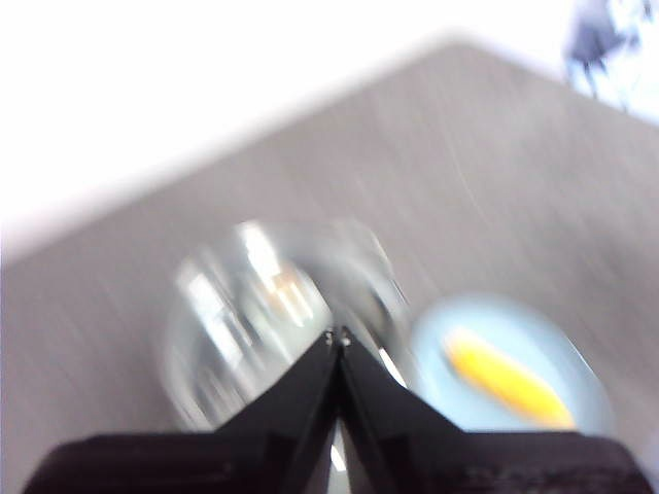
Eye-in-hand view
What depth does the camera see point (425,254) at? (Unit: centimetres) Roughly is fine.
=> It's about 70 centimetres away.
Could you work out the distance between point (496,34) and point (309,313)? (Unit: centimetres) Roughly is fine.
=> Best guess: 113 centimetres.
Distance from point (425,254) to point (586,127)? (Unit: centimetres) Roughly is fine.
=> Somewhere around 46 centimetres.
In terms of depth, which comes first from the camera: point (586,127) or point (496,34)?
=> Should be point (586,127).
I'm wondering how far point (90,384) is from point (14,147). (Unit: centimetres) Roughly is fine.
=> That's roughly 36 centimetres.
what is the distance from camera to point (541,228) minus the distance to point (309,313)
(Unit: centimetres) Roughly is fine.
=> 31 centimetres.
How much farther from the viewer is point (14,147) than point (90,384)? (Unit: centimetres) Roughly is fine.
=> About 9 centimetres further away.
